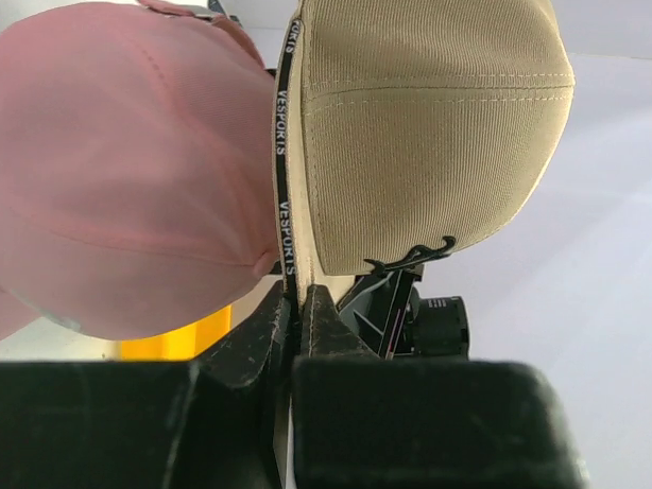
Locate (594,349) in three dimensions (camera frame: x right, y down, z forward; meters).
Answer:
(0.472, 0.185, 0.735)

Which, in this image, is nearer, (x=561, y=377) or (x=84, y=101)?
(x=84, y=101)

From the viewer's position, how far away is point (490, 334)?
2.475ft

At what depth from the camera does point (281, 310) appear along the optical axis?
11.3 cm

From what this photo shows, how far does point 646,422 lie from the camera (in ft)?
2.377

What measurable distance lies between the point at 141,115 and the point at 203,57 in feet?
0.162

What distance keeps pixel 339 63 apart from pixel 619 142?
2.619 feet

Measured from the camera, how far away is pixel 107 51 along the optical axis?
0.538 ft

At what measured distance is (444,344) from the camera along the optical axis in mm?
399

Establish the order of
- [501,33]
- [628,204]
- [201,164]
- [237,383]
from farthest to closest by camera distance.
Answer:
1. [628,204]
2. [201,164]
3. [501,33]
4. [237,383]

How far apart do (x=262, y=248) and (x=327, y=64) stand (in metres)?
0.096

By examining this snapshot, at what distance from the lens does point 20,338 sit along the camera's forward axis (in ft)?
1.155

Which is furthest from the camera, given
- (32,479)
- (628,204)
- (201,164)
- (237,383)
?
(628,204)

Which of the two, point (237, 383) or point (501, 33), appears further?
point (501, 33)

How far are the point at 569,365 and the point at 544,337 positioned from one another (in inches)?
2.54

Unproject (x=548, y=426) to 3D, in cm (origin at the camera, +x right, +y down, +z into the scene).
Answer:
(1.7, 1.4, 3.1)

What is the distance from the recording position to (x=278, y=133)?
4.92 inches

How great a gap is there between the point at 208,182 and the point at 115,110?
44 mm

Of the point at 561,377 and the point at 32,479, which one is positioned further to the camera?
the point at 561,377

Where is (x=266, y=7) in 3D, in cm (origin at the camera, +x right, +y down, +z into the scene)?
(-10.8, -42.6, 74.3)

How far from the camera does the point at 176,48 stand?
18.4 centimetres

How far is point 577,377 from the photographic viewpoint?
737 millimetres

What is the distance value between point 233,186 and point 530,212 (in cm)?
69.9
